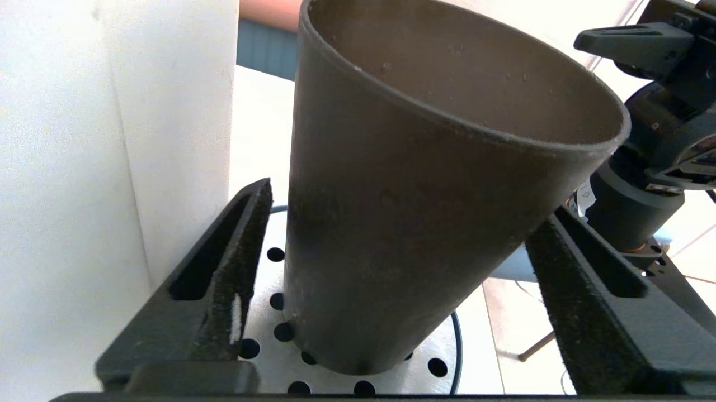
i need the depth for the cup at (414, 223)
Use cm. I'd say 8.5 centimetres.
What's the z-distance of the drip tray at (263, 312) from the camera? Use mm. Depth: 150 millimetres.
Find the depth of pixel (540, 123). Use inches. It's 5.0 inches away.
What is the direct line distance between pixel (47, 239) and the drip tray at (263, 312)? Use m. The distance is about 0.086 metres.
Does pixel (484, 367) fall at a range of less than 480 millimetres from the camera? Yes
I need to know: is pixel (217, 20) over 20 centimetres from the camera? No
